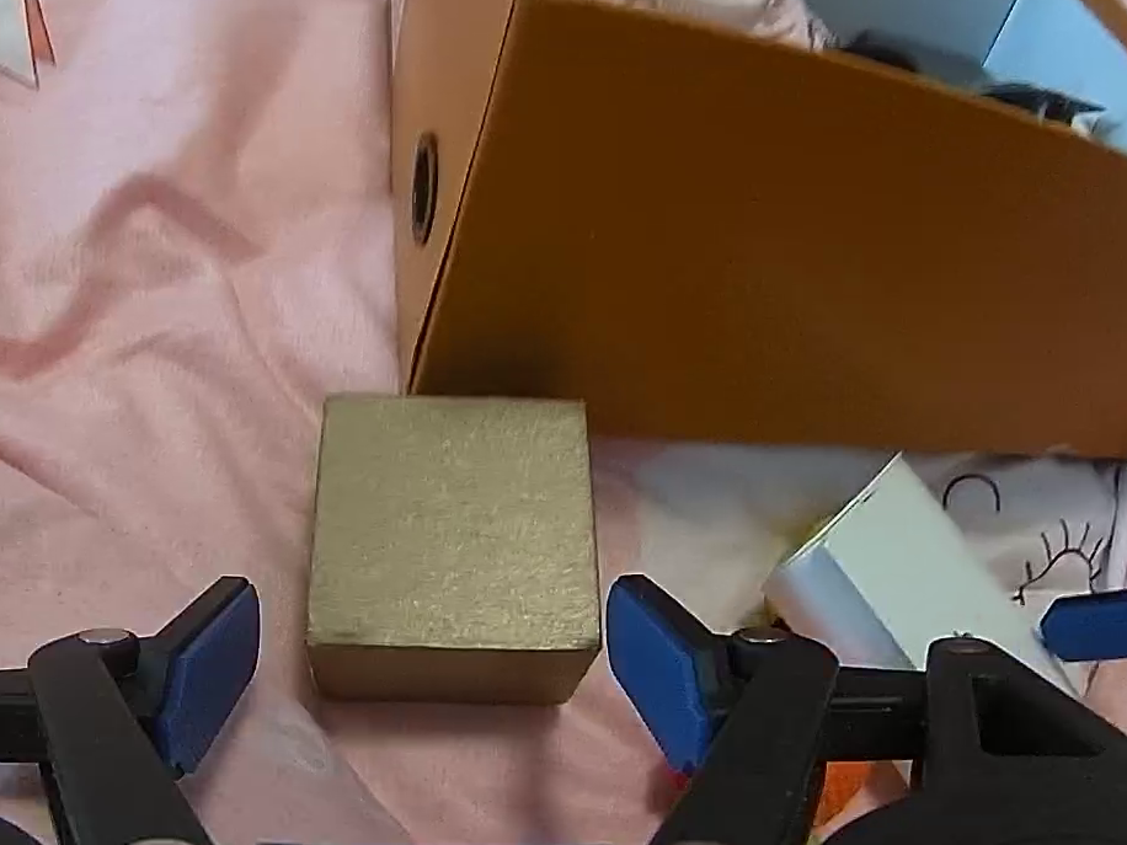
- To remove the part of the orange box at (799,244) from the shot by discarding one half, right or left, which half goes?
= right
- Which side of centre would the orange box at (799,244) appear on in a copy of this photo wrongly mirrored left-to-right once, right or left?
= left
